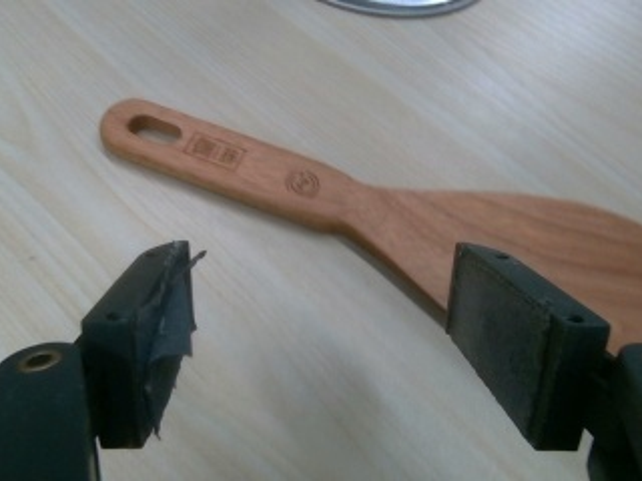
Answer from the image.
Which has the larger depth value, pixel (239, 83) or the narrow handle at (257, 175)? pixel (239, 83)
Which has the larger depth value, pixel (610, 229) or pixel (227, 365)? pixel (610, 229)
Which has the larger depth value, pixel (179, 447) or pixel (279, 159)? pixel (279, 159)
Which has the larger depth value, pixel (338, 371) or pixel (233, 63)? pixel (233, 63)
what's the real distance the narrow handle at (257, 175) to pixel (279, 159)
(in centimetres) about 1.0 cm
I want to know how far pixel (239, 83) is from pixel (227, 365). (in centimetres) about 11.9 cm
